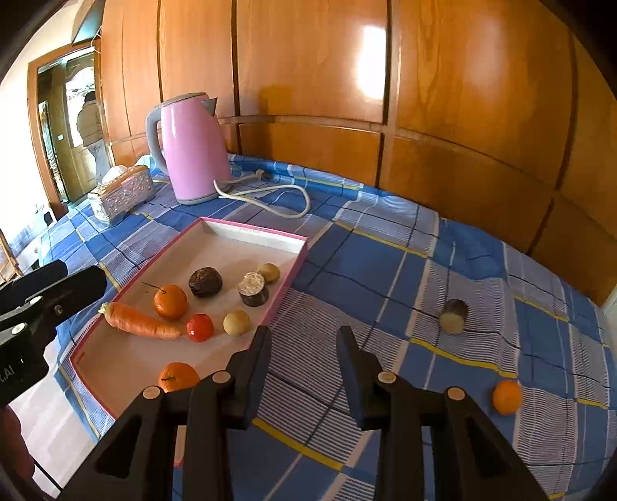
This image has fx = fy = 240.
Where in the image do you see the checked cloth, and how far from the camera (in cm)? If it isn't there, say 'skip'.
(386,270), 32.1 cm
